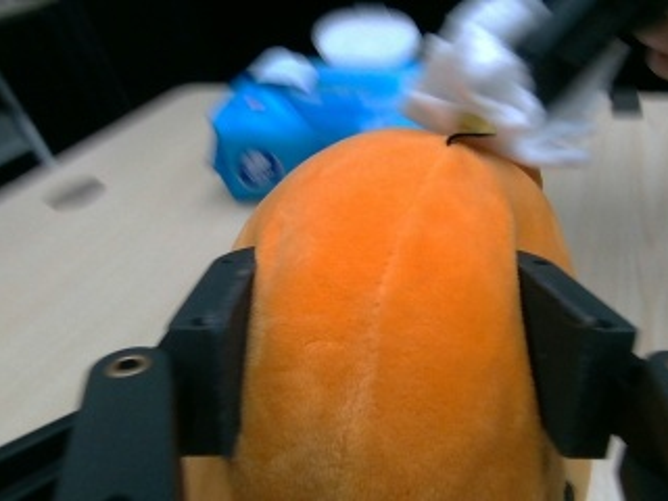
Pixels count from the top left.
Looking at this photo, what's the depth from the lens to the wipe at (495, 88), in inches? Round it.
4 inches
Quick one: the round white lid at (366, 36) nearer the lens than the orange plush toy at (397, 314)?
nope
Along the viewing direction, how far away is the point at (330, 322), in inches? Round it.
3 inches
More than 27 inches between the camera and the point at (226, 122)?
nope
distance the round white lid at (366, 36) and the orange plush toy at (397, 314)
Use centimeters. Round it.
36 centimeters
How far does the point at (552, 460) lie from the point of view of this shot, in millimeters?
78 millimeters
